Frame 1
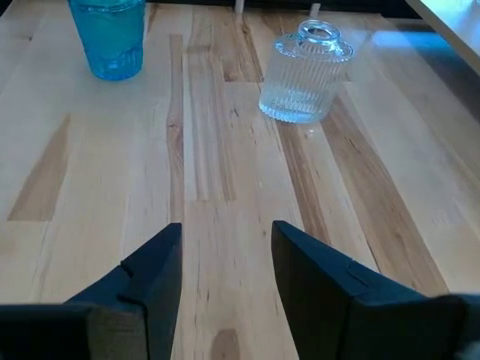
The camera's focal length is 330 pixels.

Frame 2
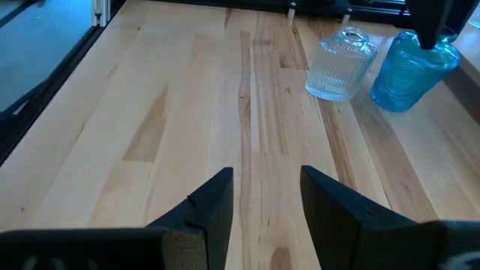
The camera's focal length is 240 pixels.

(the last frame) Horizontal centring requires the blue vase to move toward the left.
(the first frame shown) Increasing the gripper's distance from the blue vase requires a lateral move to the right.
